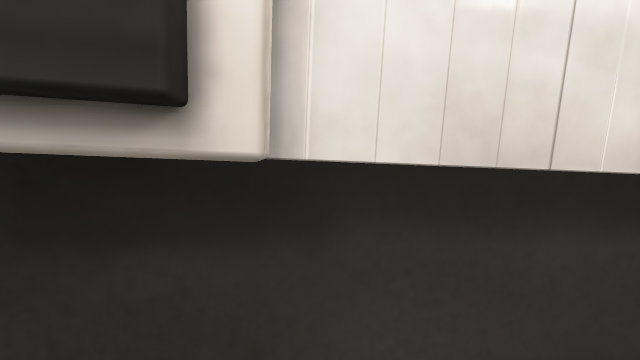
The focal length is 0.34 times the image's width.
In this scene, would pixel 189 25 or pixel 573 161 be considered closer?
pixel 189 25

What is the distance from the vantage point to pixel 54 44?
0.783ft

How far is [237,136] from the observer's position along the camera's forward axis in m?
0.332

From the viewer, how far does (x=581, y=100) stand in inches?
23.95

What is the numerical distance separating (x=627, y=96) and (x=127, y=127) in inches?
44.17

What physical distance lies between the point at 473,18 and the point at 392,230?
0.692 meters

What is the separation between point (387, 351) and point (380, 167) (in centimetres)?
77.3

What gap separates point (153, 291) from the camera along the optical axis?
0.823 m

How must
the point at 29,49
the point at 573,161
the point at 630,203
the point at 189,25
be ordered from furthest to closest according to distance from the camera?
the point at 630,203 > the point at 573,161 > the point at 189,25 > the point at 29,49

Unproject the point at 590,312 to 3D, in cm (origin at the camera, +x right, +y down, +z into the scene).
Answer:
(129.8, 63.6, 114.0)

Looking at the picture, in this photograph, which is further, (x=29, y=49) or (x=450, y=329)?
(x=450, y=329)

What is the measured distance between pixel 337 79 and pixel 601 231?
1.457 metres

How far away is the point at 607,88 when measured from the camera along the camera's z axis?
2.021ft

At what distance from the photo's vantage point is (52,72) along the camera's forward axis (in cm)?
24.1

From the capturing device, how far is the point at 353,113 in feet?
1.719

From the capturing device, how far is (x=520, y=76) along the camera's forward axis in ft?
1.885

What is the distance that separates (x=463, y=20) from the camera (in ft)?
1.762

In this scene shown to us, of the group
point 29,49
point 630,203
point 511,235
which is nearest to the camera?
point 29,49

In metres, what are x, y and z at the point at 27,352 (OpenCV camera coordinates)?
(-0.967, 0.570, 0.785)

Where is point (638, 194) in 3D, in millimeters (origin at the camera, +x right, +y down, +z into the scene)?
(1475, 67, 1100)

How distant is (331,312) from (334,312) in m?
0.012

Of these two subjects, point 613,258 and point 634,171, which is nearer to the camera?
point 634,171

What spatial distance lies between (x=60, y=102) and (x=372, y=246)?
89.8 cm
